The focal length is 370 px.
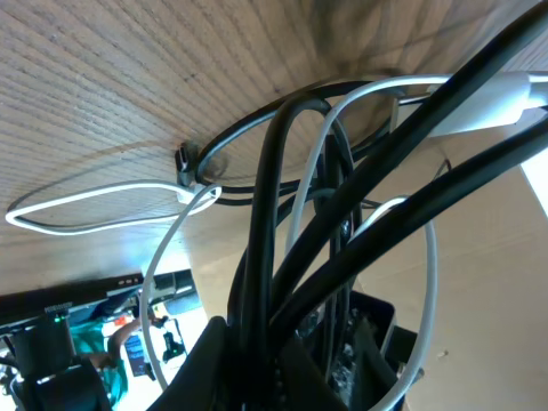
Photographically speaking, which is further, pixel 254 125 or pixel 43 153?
pixel 254 125

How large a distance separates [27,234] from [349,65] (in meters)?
0.186

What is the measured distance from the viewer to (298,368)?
67 mm

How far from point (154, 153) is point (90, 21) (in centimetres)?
8.1

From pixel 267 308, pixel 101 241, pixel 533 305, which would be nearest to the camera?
pixel 267 308

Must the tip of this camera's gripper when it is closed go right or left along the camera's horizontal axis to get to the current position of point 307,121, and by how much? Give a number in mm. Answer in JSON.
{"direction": "right", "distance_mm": 23}

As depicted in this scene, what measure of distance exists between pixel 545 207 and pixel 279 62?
892 millimetres

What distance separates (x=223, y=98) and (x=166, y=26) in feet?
0.149

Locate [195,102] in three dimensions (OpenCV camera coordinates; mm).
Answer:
(-26, -35, 123)

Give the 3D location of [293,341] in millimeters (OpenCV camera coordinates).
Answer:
(4, 29, 78)

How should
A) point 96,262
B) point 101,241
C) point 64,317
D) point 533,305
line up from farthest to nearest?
point 533,305
point 64,317
point 96,262
point 101,241

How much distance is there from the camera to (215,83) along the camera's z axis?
0.380 ft

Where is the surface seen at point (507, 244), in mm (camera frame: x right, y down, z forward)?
(498, 84, 821)

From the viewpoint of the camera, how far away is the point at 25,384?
0.407 m

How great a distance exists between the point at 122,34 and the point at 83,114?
0.035 m

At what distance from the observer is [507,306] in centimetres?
80.7

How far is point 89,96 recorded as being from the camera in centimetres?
9.8

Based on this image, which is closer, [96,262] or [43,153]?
[43,153]

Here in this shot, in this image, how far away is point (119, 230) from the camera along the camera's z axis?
266 mm

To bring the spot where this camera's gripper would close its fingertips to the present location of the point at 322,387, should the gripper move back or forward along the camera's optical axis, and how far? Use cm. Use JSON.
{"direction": "back", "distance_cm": 3.4}

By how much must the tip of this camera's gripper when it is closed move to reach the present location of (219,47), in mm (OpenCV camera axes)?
(-7, -76, 3)

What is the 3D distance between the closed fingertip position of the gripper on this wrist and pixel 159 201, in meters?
0.153

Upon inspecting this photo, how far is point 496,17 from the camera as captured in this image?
0.474ft

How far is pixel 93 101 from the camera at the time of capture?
100 mm

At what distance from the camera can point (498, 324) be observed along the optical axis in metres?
0.807

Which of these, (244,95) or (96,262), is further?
(96,262)

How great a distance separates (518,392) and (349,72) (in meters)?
0.902
